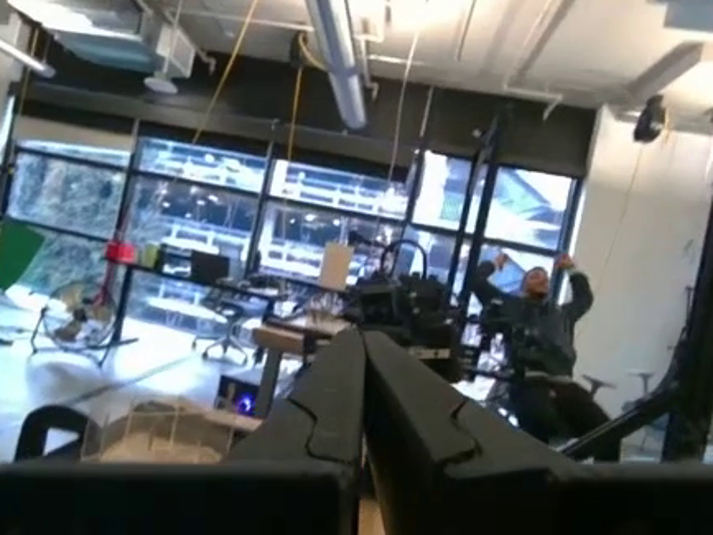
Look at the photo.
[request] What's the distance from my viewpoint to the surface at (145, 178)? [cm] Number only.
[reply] 464.3
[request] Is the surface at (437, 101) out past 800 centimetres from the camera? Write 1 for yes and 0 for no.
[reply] 0
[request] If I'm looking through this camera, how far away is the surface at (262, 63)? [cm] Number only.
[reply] 468.7
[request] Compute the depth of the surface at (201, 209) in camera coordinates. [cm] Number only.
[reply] 458.0
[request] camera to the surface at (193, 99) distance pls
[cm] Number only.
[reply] 468.0
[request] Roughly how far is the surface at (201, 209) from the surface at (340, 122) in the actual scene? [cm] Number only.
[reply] 141.7
